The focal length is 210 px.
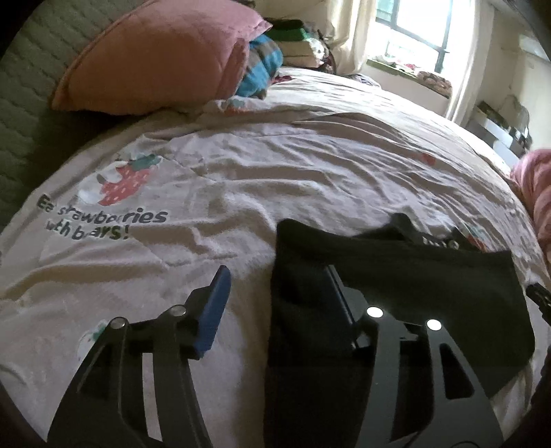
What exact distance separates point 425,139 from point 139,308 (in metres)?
0.822

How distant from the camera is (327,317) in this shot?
0.461 feet

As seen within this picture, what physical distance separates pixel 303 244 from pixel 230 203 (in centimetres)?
9.7

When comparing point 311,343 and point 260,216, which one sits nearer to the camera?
point 311,343

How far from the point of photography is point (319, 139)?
36.7cm

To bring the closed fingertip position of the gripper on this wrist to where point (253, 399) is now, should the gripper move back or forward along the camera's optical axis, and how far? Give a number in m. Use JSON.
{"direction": "back", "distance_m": 0.019}

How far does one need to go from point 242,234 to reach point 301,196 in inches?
3.58

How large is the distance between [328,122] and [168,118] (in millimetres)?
330

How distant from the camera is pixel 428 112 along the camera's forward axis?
1.032 m

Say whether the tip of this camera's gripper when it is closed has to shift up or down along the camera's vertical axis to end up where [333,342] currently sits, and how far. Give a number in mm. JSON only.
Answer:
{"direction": "down", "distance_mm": 50}

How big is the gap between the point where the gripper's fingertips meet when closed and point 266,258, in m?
0.068

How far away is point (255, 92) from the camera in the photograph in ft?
1.395

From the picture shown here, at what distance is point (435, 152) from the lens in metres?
0.456

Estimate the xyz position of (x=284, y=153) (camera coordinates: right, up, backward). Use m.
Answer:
(0.016, 0.102, -0.320)

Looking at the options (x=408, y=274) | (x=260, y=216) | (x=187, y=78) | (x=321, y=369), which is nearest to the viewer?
(x=321, y=369)

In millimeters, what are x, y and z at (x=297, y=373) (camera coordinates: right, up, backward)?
(15, -100, -112)

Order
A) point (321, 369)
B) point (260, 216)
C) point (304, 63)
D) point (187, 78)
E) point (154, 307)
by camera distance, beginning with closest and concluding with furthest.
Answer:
point (321, 369) < point (154, 307) < point (260, 216) < point (187, 78) < point (304, 63)

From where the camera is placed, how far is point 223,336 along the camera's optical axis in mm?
144

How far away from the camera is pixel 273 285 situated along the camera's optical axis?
0.537ft

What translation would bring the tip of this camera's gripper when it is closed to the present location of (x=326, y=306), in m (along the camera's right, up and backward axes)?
(0.039, -0.030, -0.016)

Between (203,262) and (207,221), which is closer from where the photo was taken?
(203,262)

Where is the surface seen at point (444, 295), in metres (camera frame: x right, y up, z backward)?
(0.174, -0.078, -0.156)

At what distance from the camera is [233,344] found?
0.462 ft

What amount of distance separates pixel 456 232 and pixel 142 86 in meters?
0.622

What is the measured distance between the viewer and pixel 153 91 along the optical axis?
315 millimetres

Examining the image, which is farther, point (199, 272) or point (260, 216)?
point (260, 216)

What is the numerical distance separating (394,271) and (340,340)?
0.297 ft
